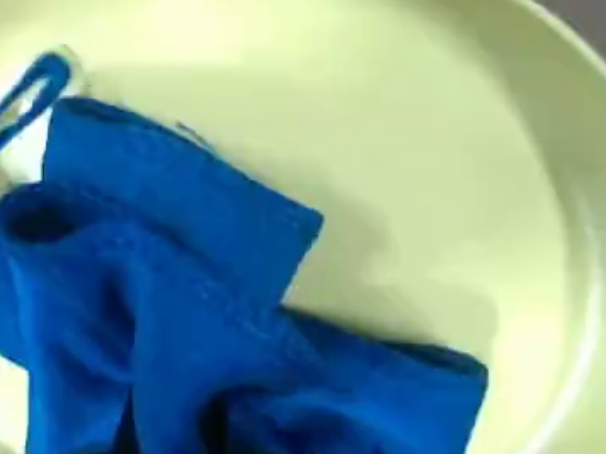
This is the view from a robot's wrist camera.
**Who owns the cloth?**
Can't tell from the photo.

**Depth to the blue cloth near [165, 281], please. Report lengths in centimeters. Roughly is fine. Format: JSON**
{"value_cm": 12}

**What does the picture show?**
A crumpled blue cloth with a loop at one corner lies on a pale yellow plate.

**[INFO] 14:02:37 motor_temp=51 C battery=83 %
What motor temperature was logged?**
The logged motor temperature was 51 C.

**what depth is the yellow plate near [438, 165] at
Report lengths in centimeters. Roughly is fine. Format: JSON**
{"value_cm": 14}

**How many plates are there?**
There is one plate.

